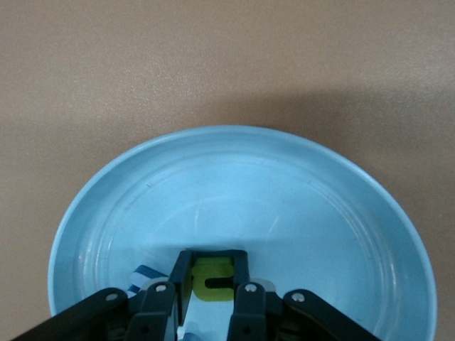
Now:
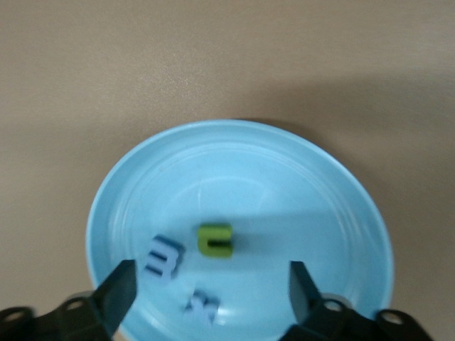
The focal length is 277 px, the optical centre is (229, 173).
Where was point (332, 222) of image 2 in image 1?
[358, 254]
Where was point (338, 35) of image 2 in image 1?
[374, 30]
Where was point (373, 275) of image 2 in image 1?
[410, 321]
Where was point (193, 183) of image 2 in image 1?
[188, 203]
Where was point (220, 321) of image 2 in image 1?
out of view
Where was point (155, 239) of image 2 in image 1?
[138, 270]
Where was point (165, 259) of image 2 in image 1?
hidden
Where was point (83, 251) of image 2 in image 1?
[45, 283]
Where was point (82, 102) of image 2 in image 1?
[52, 98]
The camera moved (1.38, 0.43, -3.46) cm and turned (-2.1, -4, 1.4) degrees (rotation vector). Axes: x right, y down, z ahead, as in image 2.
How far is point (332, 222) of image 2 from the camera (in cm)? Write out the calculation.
Match in image 1: (358, 254)
Lens distortion: small
With the camera's turn undone = (358, 254) rotated by (2.1, 4, -1.4) degrees = (383, 242)
Shift in x = 383 - 332 = 51 px
Pixels from centre = 383 - 229 = 154 px
Depth = (focal length * move right - pixels from centre * move ahead) / shift = (277 * 1.38 - 154 * (-3.46)) / 51 = (382.26 - (-532.84)) / 51 = 915.1 / 51 = 17.9 cm
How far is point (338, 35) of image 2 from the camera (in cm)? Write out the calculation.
Match in image 1: (374, 30)
Lens distortion: small
With the camera's turn undone = (374, 30) rotated by (2.1, 4, -1.4) degrees = (399, 7)
Shift in x = 399 - 338 = 61 px
Pixels from centre = 399 - 229 = 170 px
Depth = (focal length * move right - pixels from centre * move ahead) / shift = (277 * 1.38 - 170 * (-3.46)) / 61 = (382.26 - (-588.2)) / 61 = 970.46 / 61 = 15.9 cm
